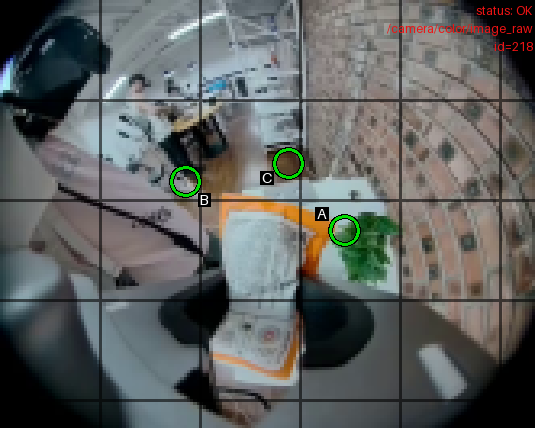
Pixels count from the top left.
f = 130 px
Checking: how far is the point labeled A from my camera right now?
0.38 meters
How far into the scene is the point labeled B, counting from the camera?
1.97 meters
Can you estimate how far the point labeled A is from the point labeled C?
1.50 meters
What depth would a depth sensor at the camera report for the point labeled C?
1.69 meters
